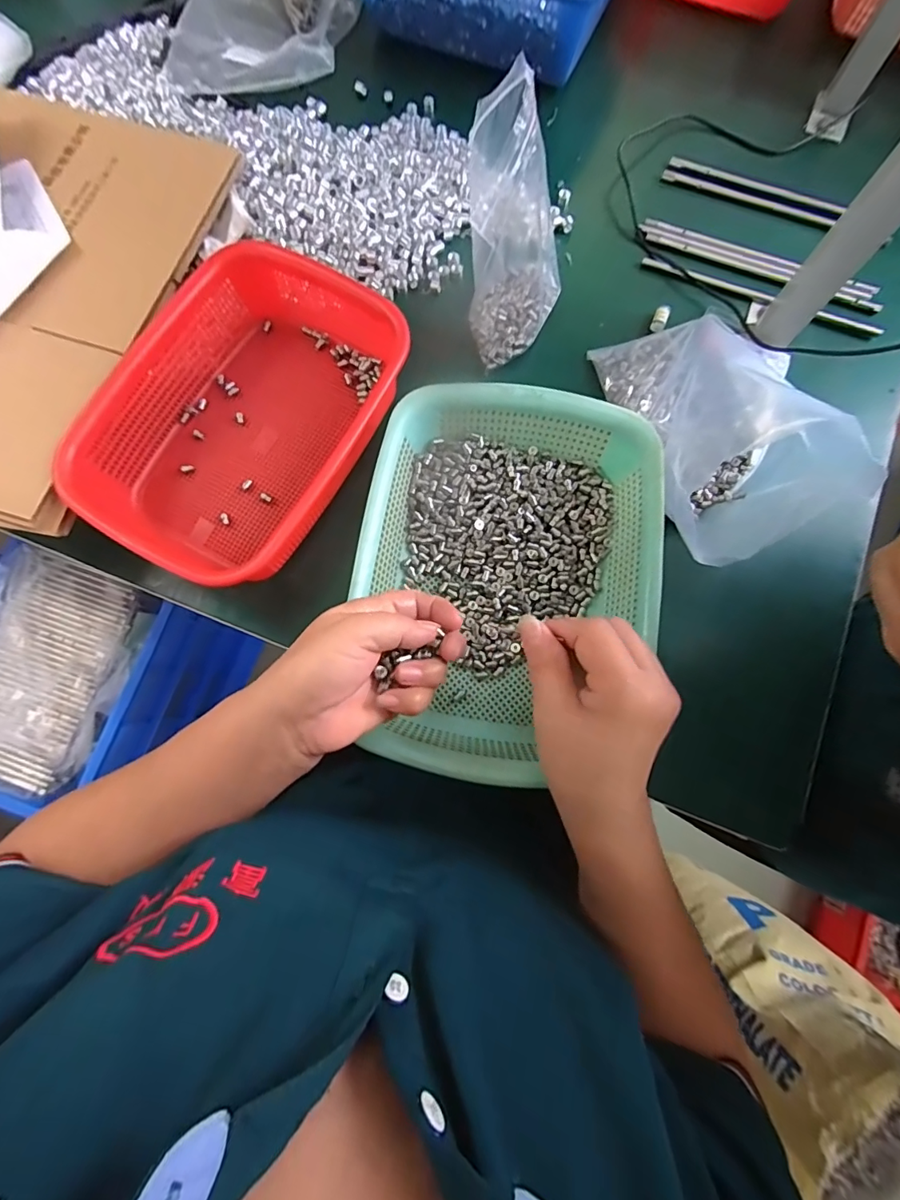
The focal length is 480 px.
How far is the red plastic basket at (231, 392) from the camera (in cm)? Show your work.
Endpoints: (329, 267), (137, 554)
Physical size ≈ 31.4 cm
Size in pixels = √((329 - 137)² + (554 - 267)²) = 345 px
Depth = focal length × physical size / size in pixels = 480 × 31.4 / 345 = 43.7 cm
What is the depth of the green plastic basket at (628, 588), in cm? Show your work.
Endpoints: (504, 382), (504, 786)
Physical size ≈ 32.7 cm
Size in pixels = 786 - 382 = 404 px
Depth = focal length × physical size / size in pixels = 480 × 32.7 / 404 = 38.9 cm
